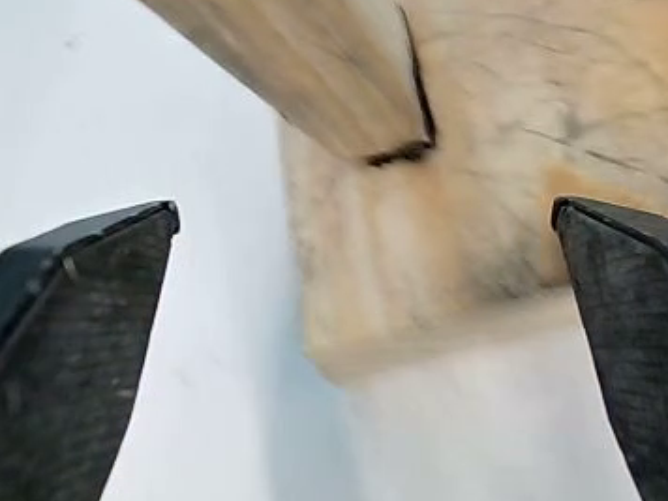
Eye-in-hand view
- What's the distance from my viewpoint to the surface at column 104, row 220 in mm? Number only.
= 84
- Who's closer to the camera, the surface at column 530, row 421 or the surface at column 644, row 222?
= surface at column 644, row 222
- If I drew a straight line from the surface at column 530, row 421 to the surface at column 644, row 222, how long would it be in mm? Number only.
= 44
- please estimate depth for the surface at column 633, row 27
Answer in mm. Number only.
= 115
